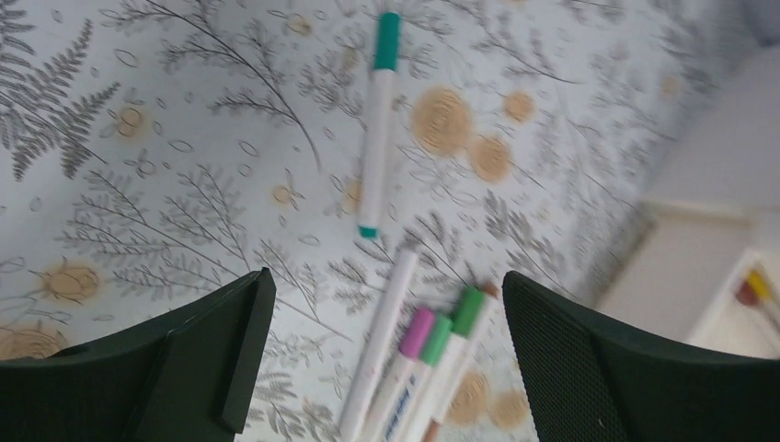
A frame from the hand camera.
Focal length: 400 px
Q1. Along the tool's pointing axis, how far past the tip is the green cap seen at [387, 43]? (in cm) Reply in plain English.
A1. The along-axis distance from the fingertips to the green cap seen at [387, 43] works out to 13.1 cm.

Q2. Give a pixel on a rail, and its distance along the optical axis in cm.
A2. This photo doesn't show any rail.

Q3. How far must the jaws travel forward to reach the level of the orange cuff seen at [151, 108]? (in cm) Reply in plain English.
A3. I don't see the orange cuff anywhere in the frame.

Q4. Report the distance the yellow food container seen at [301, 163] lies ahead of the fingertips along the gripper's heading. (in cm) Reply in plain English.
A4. I'd need a view that shows the yellow food container, and this one doesn't.

